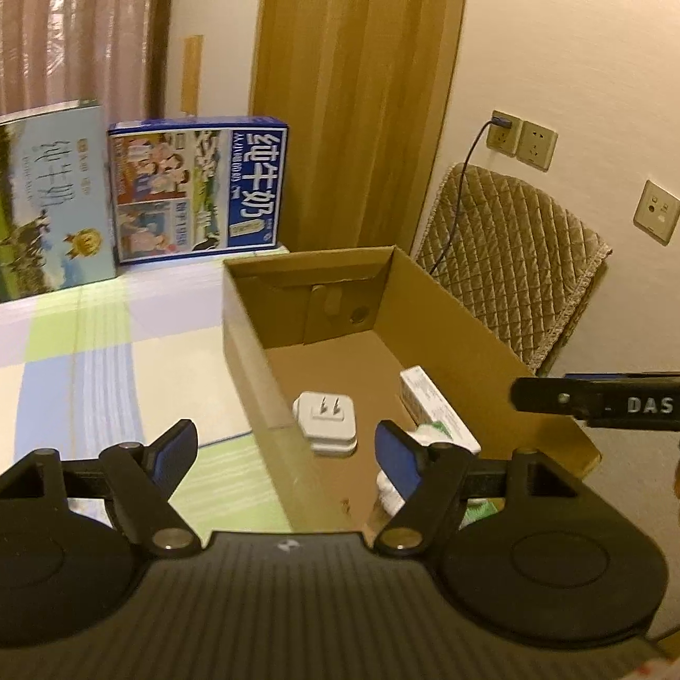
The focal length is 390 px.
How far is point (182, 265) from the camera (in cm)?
61.9
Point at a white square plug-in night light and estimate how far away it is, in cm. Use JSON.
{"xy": [325, 422], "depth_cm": 36.2}
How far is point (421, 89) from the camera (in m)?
0.725
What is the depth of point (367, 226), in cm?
90.9
